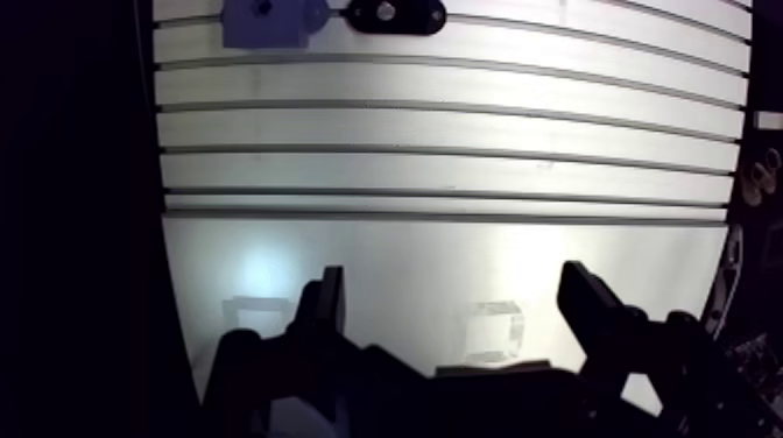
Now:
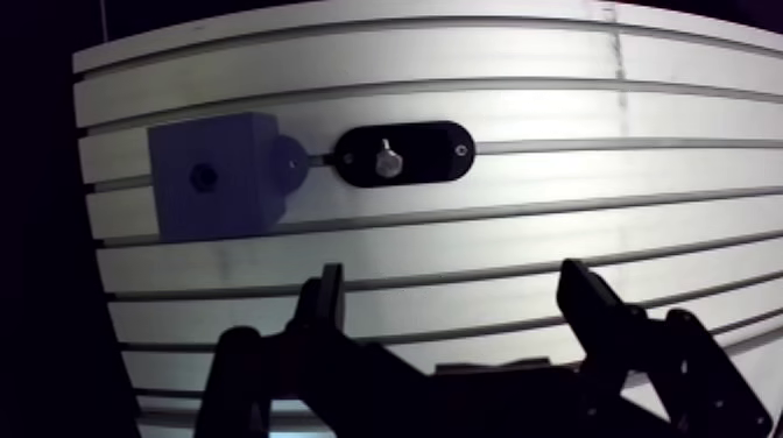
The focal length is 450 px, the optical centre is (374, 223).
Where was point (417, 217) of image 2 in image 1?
[402, 59]
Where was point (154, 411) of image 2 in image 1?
[178, 208]
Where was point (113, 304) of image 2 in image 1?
[160, 115]
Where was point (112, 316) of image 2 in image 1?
[158, 124]
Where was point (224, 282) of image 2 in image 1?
[254, 95]
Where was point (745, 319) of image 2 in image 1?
[667, 200]
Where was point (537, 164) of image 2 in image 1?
[492, 34]
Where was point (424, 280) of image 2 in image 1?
[402, 106]
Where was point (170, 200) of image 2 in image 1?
[235, 21]
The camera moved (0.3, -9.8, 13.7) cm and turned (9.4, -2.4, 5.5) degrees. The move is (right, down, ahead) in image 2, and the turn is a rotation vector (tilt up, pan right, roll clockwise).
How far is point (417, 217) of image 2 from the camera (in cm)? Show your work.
In image 1: (402, 59)
Lens distortion: too large to triangulate
Depth by eye ≈ 34.8 cm
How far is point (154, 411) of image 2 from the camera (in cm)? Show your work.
In image 1: (178, 208)
Lens distortion: too large to triangulate
Depth by eye ≈ 37.8 cm
